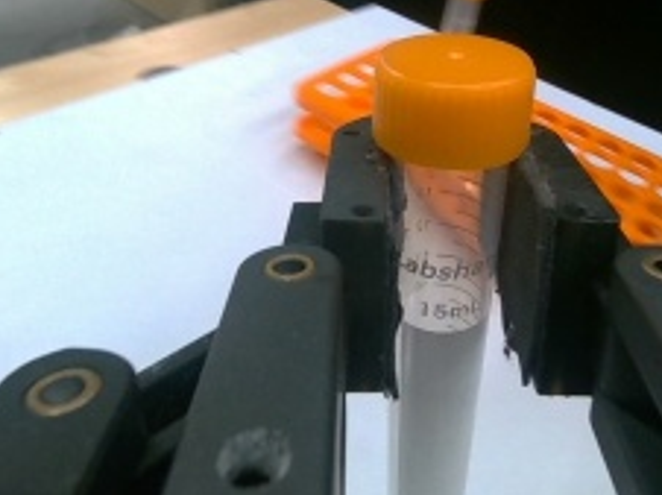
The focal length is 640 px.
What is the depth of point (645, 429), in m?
0.071
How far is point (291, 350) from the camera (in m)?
0.060
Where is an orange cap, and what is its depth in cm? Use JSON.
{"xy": [455, 80], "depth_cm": 8.7}
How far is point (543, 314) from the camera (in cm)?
8.2
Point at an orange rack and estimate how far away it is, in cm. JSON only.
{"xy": [657, 191], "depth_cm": 37.3}
